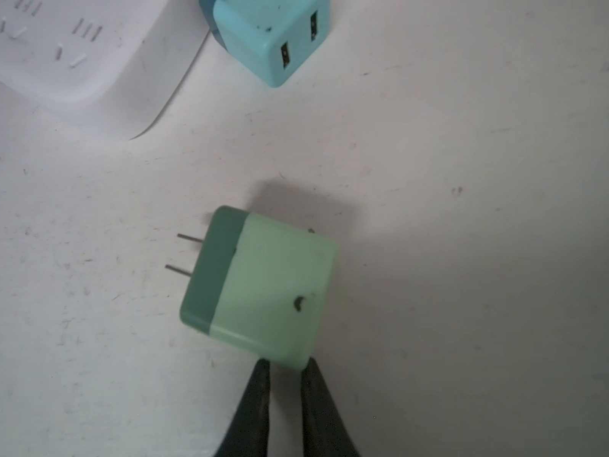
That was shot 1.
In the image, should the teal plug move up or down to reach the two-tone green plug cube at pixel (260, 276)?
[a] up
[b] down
b
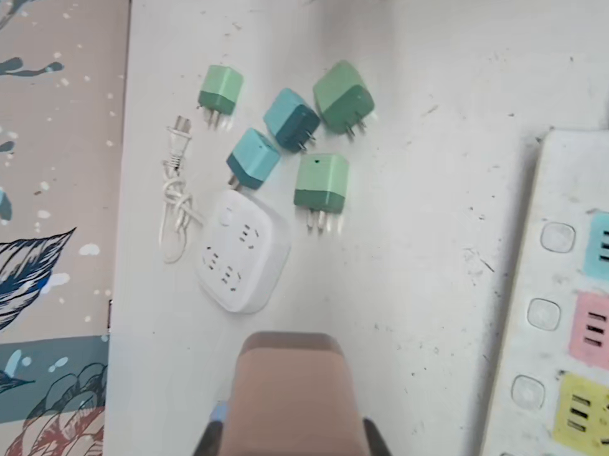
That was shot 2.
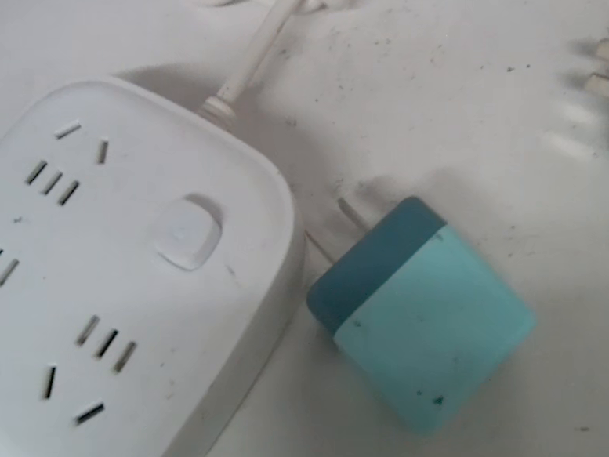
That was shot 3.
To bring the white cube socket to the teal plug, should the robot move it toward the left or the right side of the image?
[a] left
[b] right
b
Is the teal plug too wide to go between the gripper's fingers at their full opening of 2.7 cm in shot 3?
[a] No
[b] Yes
b
